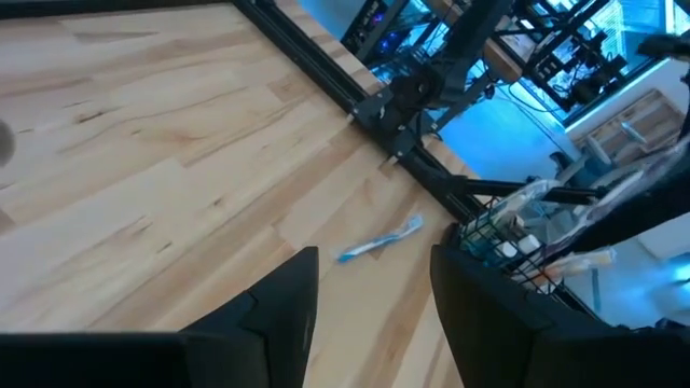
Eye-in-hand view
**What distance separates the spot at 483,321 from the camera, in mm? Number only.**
74

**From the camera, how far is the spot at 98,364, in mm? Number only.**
35

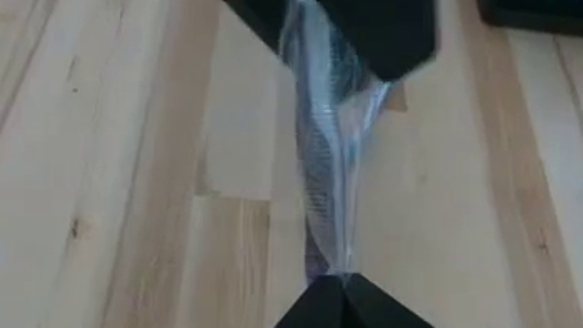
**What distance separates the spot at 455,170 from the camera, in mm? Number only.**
341

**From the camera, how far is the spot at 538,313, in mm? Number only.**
291

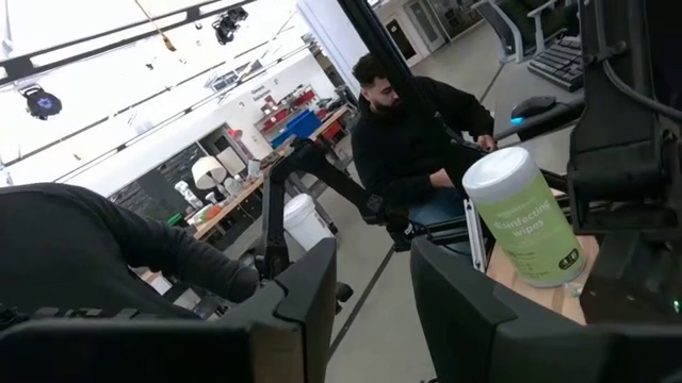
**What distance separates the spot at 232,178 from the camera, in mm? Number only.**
3228

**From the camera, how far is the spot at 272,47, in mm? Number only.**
5100

